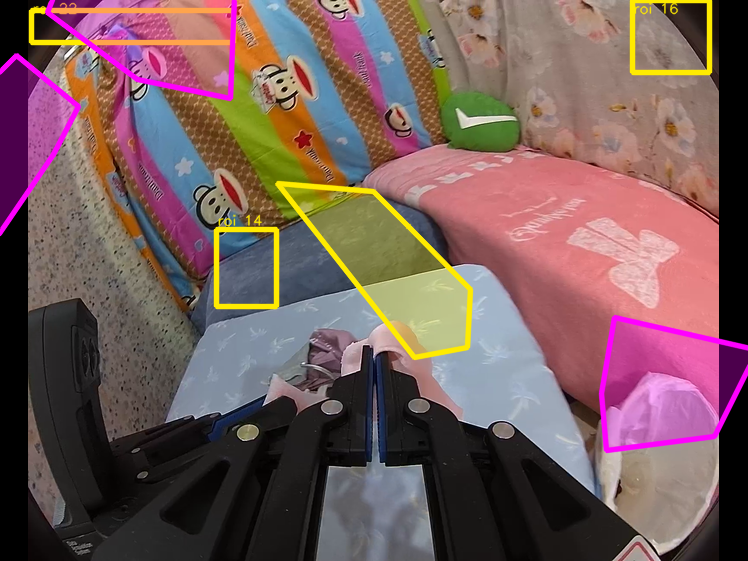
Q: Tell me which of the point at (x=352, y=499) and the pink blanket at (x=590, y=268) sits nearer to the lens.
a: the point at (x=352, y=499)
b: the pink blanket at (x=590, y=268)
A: a
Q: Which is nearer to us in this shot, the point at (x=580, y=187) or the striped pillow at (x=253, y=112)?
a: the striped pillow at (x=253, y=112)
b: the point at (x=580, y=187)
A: b
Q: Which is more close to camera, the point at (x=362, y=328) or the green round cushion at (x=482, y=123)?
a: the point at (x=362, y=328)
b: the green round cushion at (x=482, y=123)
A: a
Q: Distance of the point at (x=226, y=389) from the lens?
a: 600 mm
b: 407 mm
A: b
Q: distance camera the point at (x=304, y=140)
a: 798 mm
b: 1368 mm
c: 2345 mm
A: a
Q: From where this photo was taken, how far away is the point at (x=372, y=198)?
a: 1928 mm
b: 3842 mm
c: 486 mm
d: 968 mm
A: d
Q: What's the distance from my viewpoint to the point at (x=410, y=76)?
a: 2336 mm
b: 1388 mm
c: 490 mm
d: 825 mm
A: d
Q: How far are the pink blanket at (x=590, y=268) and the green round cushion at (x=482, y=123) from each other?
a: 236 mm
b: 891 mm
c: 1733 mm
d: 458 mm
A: b
